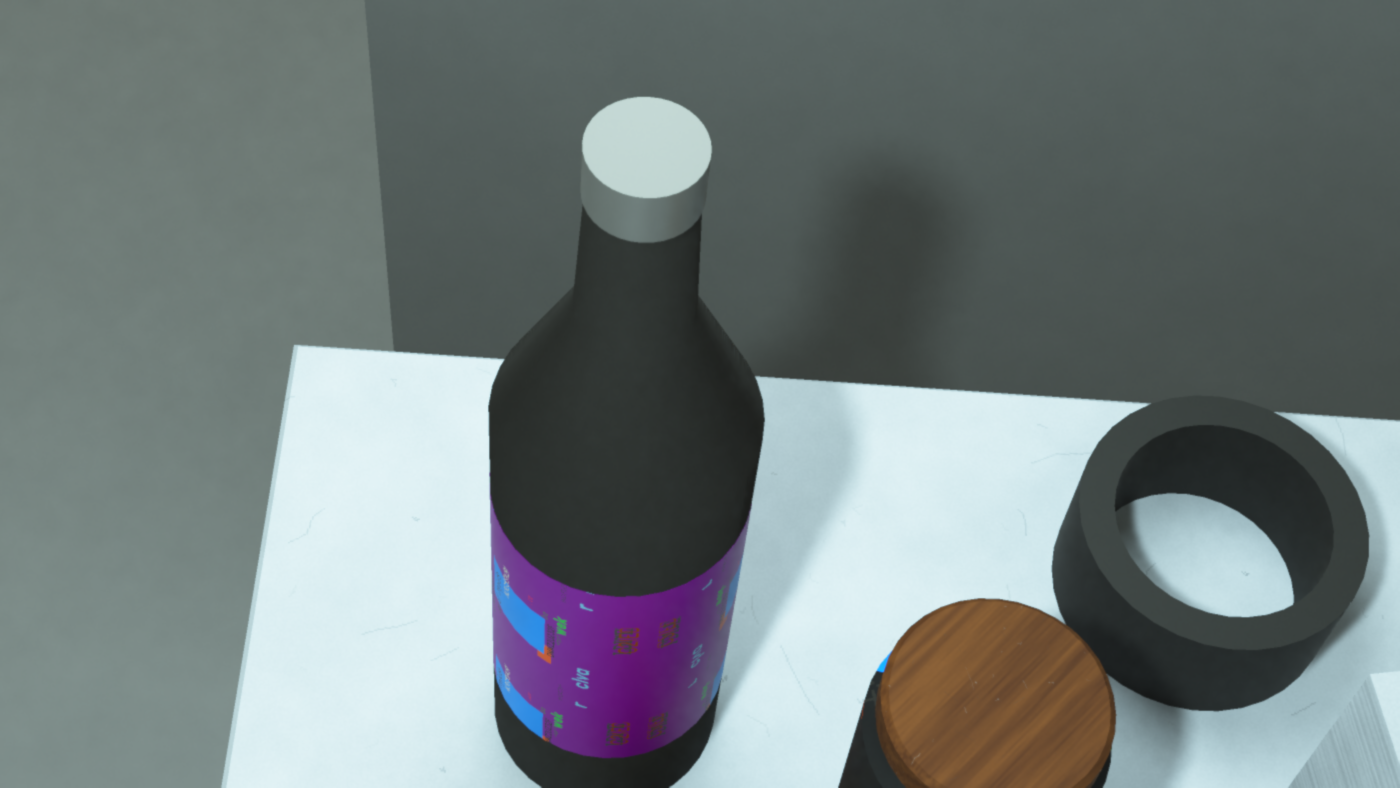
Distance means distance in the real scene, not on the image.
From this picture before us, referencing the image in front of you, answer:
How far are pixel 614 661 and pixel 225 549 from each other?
3.917 feet

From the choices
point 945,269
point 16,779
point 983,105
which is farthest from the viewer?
point 16,779

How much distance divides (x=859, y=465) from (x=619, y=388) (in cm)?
27.4

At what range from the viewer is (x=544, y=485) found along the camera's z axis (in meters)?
0.595

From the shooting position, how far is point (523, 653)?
681 millimetres

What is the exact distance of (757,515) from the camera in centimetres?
81.6

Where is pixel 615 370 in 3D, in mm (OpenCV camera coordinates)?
(-21, -6, 567)

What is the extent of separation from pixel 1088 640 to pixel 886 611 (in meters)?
0.071

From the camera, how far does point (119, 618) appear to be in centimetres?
175.9

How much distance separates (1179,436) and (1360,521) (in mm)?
68

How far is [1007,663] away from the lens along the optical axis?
2.055 feet

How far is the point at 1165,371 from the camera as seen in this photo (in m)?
1.306

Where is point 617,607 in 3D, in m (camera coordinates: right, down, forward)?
(-0.023, 0.060, 0.631)

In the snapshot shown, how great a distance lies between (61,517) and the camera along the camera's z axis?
1.804 meters

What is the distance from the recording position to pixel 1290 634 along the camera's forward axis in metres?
0.750

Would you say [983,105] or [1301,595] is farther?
[983,105]

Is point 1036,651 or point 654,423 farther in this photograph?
point 1036,651
